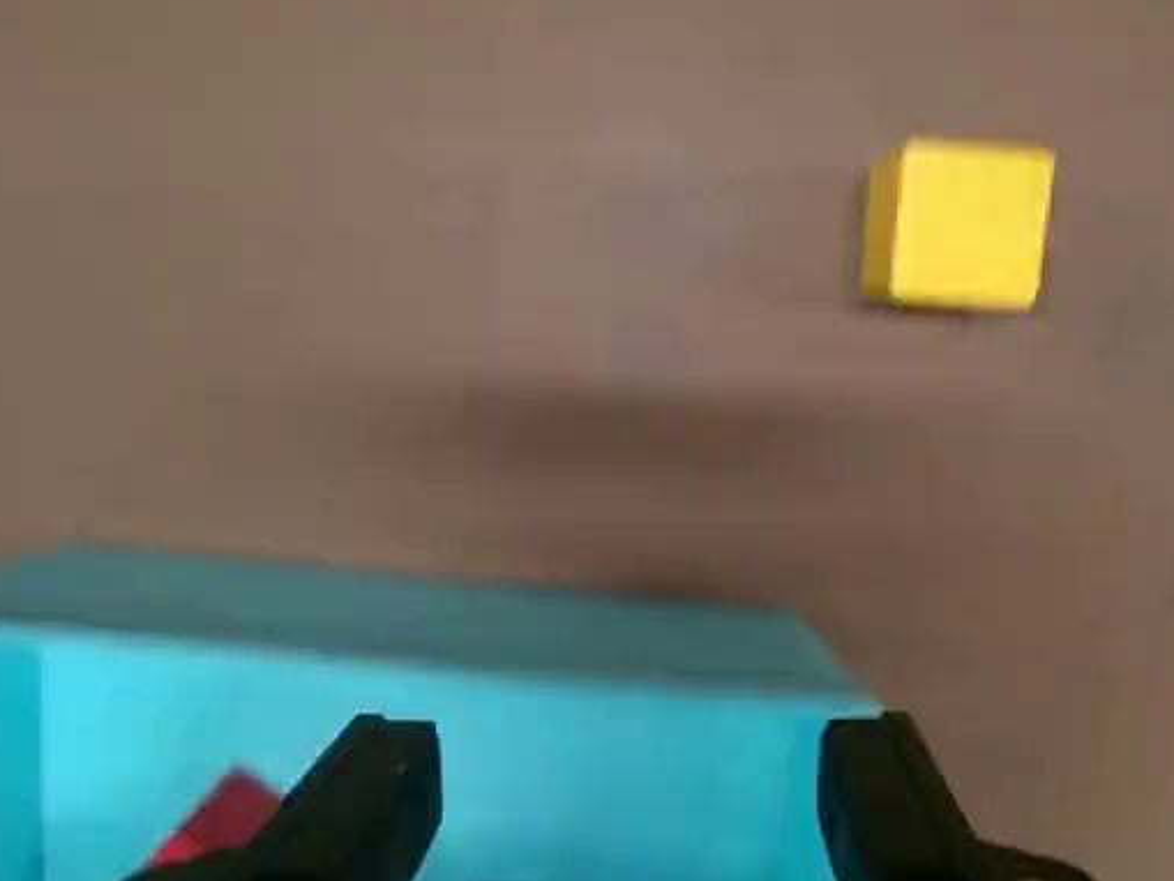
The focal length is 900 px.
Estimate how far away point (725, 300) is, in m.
0.334
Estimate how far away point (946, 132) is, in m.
0.328
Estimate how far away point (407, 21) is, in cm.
31.3
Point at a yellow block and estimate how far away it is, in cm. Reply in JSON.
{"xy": [953, 211], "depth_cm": 28.5}
